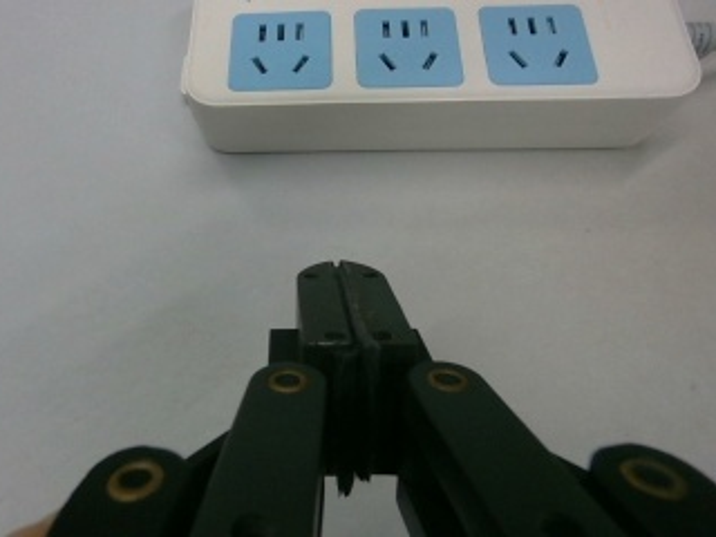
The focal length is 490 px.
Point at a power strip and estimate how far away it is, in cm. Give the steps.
Pixel: (318, 74)
Endpoints: (184, 76), (699, 76)
Size in pixels = 699 - 184 = 515 px
Real size ≈ 16.9 cm
Depth = focal length × real size / size in pixels = 490 × 16.9 / 515 = 16.1 cm
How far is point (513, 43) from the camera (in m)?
0.160
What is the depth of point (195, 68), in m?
0.164
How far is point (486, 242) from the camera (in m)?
0.169
